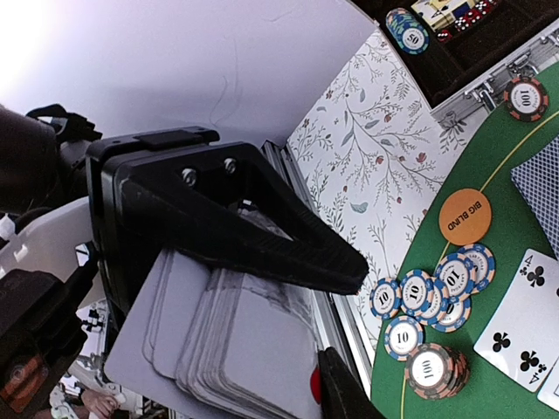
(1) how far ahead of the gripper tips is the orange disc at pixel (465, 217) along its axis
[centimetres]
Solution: 12.6 centimeters
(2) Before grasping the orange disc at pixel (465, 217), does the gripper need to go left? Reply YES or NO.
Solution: NO
